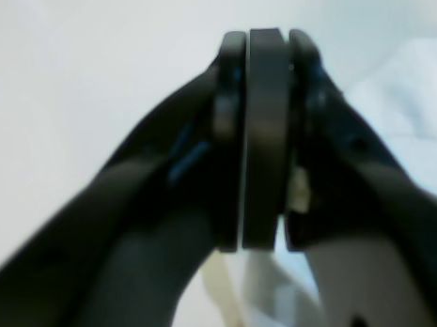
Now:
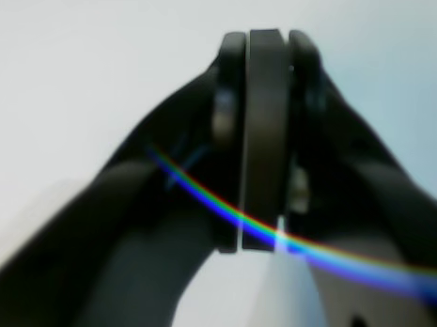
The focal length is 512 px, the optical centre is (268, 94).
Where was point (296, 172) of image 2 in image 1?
on the gripper
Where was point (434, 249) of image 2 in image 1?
on the gripper
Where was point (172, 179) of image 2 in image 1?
on the gripper
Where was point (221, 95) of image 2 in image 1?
on the gripper
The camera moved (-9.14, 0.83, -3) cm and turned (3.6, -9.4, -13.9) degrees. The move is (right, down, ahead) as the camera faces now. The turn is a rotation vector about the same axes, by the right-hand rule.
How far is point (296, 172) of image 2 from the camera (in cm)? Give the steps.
Match in image 1: it moves with the camera, so can't triangulate
Depth ≈ 9.6 cm
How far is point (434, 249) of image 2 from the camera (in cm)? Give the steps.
Match in image 1: it moves with the camera, so can't triangulate
Depth ≈ 6.4 cm
